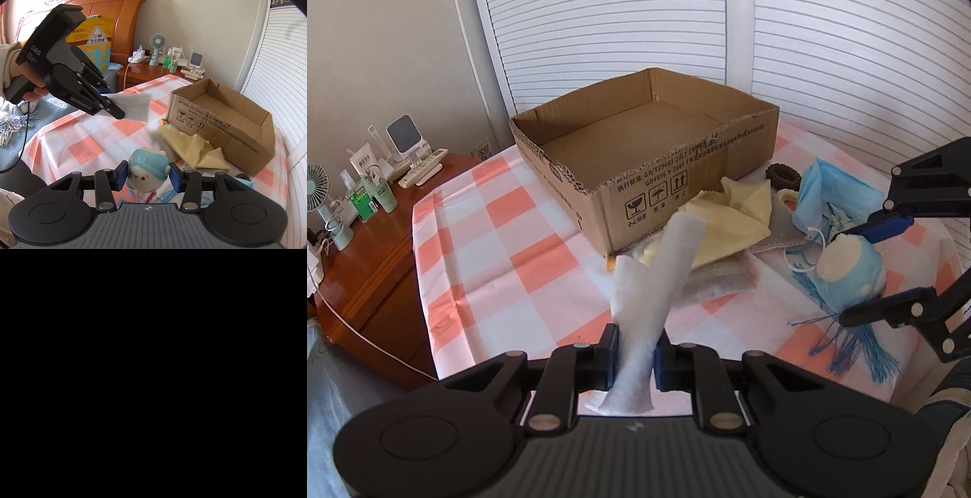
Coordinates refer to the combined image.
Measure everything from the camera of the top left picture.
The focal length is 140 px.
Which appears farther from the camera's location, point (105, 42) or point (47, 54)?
point (105, 42)

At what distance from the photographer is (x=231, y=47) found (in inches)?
30.19

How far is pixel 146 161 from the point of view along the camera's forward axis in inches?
5.03

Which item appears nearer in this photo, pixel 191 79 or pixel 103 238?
pixel 103 238

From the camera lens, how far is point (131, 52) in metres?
0.840

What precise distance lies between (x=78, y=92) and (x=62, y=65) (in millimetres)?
42

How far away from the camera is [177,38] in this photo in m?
0.862

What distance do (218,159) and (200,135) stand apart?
0.073m

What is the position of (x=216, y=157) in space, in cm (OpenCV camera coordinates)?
(12.6, 4.8, 24.2)

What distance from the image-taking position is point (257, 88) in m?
0.678

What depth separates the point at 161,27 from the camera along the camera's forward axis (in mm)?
827

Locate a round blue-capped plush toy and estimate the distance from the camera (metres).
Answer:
(146, 172), 0.124 metres

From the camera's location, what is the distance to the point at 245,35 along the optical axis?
0.660 metres

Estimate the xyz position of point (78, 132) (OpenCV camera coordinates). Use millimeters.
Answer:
(-152, 2, 283)

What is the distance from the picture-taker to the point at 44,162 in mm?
251

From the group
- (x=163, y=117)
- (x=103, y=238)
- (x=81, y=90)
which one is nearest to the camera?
(x=103, y=238)

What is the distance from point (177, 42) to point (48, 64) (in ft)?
3.310

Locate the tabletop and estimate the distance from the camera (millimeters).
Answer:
(100, 138), 281 millimeters

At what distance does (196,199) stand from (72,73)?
180mm

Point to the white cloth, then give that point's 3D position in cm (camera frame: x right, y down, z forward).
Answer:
[134, 107], at (-2.3, -3.8, 21.7)
